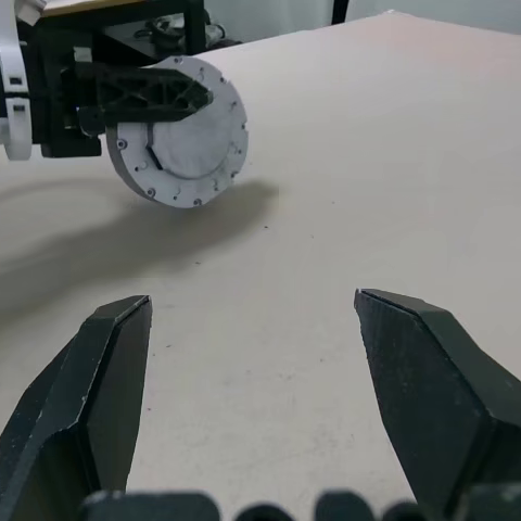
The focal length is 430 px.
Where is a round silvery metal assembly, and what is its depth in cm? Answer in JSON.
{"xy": [199, 151], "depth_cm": 26.1}
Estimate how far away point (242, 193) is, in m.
0.313
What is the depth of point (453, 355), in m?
0.069
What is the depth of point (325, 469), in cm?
16.2
